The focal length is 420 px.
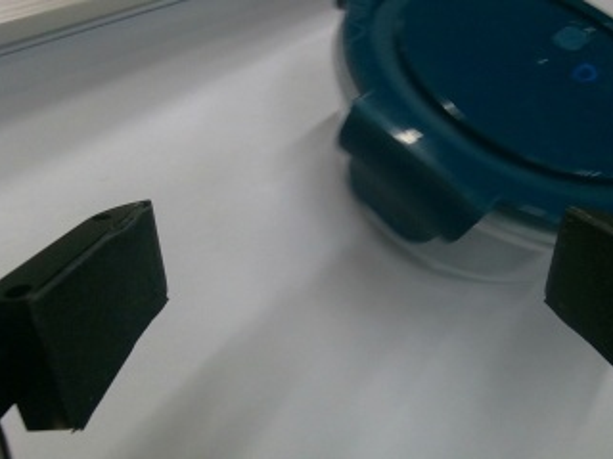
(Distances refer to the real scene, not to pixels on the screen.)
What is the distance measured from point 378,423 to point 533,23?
16.7cm

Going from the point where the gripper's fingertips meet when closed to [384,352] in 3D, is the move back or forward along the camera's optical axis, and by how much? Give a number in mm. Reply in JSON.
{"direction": "forward", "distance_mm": 41}

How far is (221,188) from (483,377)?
130 millimetres

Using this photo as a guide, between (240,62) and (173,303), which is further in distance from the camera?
(240,62)

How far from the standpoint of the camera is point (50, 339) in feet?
0.21

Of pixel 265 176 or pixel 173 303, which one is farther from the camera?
pixel 265 176

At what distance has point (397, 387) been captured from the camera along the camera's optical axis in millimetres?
146

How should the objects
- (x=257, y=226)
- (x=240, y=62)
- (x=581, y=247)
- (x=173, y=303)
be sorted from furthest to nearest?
(x=240, y=62)
(x=257, y=226)
(x=173, y=303)
(x=581, y=247)

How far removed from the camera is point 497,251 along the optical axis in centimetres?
17.9

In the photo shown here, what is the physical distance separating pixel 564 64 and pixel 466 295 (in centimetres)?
9.8

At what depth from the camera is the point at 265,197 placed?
7.15 inches

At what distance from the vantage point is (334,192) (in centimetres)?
19.0

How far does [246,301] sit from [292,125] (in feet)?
0.32

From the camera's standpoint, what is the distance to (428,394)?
14.6cm

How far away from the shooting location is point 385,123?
12.6 cm

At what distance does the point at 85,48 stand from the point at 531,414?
259 millimetres

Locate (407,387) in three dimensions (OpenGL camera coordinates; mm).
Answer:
(36, -56, -146)

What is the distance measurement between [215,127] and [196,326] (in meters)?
0.10

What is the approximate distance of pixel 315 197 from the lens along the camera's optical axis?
186 mm

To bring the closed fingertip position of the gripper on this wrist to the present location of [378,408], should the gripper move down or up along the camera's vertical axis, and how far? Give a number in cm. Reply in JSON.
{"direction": "down", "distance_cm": 5.9}

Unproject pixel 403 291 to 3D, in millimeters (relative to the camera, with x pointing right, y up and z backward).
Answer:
(40, -25, -168)

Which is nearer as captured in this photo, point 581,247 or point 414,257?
point 581,247

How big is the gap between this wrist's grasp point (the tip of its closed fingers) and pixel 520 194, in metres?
0.05

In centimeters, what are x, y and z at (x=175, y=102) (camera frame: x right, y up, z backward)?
(-6.3, 6.2, -20.4)

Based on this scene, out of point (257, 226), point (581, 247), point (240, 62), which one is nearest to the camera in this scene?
point (581, 247)

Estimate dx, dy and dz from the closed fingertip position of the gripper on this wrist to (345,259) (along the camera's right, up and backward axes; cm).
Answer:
(0.1, -1.0, -6.1)

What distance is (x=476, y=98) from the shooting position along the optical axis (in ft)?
0.44
